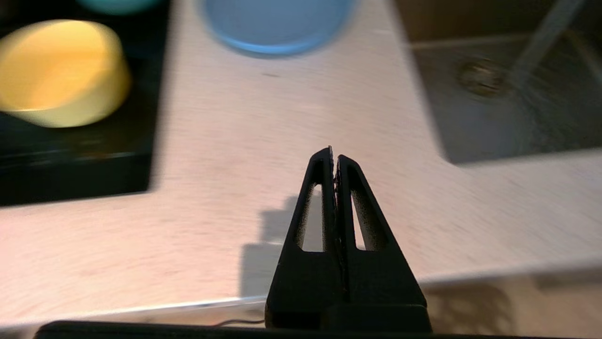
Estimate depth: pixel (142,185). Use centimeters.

29.6 centimeters

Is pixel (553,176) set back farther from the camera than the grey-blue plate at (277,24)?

No

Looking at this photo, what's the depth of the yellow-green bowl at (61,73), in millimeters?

336 millimeters

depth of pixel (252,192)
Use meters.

0.294 meters

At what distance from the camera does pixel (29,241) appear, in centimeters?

27.7 centimeters

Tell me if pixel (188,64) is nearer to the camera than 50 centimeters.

Yes

